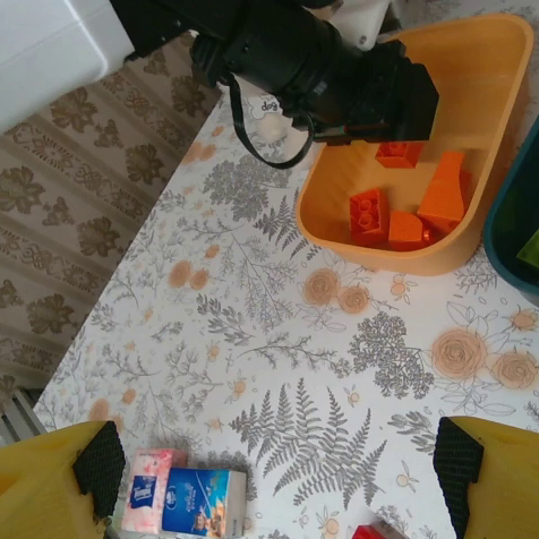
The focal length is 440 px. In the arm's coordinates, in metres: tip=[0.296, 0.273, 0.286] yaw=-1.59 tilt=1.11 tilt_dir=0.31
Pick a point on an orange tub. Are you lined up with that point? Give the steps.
Orange tub: at (476, 57)
Spot straight below the gripper: (505, 513)
Gap right in the image ≈ 0.087 m (as if seen from straight overhead; perspective puts the point's pixel left of the landing spot)
Gap up in the image ≈ 0.376 m
Image right, in the arm's axes = (cos(yaw), sin(yaw)) = (cos(-1.59), sin(-1.59)) = (-0.019, -1.000)
Image up, in the arm's axes = (-sin(yaw), cos(yaw)) = (1.000, -0.019)
Move = gap right × image right + gap up × image up = 0.087 × (-0.019, -1.000) + 0.376 × (1.000, -0.019) = (0.374, -0.094) m
Target = tip + move = (0.296, 0.273) + (0.374, -0.094) = (0.670, 0.179) m
Length of the move = √(0.374² + (-0.094)²) = 0.386 m
Lined up (within 0.02 m)? 0.386 ≥ 0.02, so no
